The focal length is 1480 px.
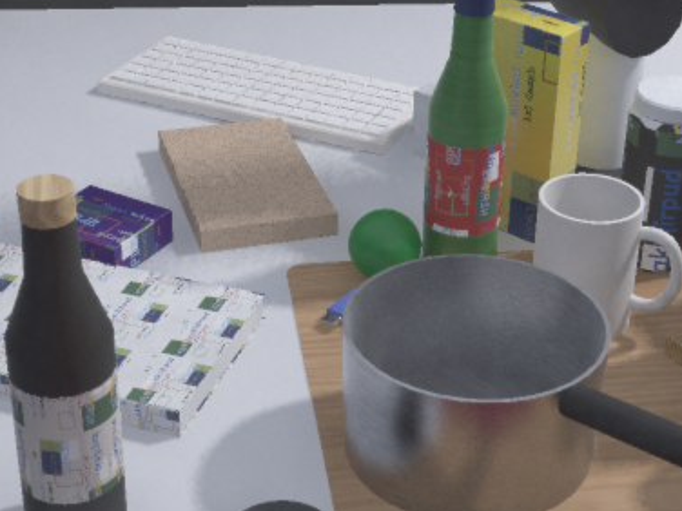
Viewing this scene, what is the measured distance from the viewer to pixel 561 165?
1179 mm

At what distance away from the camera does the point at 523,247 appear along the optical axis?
120.5 cm

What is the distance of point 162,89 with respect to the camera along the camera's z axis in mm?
1425

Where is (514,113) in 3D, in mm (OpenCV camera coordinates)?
(138, -113, 1169)

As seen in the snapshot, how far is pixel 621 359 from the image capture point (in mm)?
1066

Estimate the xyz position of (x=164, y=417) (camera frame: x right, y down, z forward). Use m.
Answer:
(-0.116, 0.106, 0.981)

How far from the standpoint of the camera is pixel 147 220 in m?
1.175

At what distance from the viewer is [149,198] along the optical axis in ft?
4.158

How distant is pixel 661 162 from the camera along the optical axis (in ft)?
3.657

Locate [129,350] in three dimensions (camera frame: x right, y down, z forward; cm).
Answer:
(-14.5, 6.6, 103.3)

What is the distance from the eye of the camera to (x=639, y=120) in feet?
3.661

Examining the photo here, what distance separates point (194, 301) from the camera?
1.088 metres
